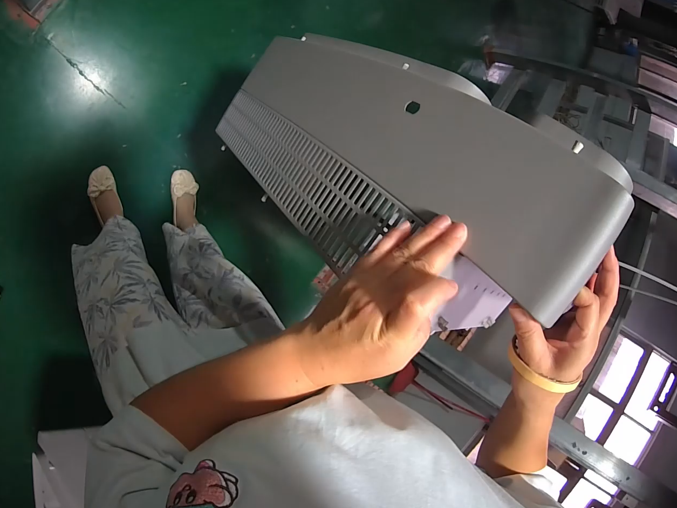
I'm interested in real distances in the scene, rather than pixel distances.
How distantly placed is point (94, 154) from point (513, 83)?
2424 millimetres

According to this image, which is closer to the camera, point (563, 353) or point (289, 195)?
point (563, 353)

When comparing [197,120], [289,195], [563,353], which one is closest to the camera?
[563,353]

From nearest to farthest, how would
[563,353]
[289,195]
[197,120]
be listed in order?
[563,353]
[289,195]
[197,120]

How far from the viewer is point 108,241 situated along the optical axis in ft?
2.116

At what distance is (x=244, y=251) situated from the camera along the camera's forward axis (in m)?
1.331

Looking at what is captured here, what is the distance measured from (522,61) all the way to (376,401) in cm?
245.8

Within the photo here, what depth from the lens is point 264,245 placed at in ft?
4.552

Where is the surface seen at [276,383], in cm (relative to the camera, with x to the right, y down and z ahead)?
(-4.8, 10.0, 23.9)

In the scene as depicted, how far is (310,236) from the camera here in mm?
340

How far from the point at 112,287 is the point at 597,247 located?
2.177 feet

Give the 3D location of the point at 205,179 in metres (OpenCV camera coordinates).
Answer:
(-0.477, -0.267, 1.103)

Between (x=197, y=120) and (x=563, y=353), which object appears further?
(x=197, y=120)

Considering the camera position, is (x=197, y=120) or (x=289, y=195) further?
(x=197, y=120)

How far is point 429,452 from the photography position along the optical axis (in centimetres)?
20.9

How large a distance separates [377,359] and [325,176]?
7.87 inches

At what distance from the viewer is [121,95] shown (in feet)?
2.460

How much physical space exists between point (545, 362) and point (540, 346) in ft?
0.046

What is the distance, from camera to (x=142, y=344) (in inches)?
14.79

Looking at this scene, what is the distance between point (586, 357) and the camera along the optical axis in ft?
0.648

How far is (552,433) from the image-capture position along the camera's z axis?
0.903 m

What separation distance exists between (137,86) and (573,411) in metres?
2.499

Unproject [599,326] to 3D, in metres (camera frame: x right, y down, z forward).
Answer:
(0.212, 0.057, 0.204)
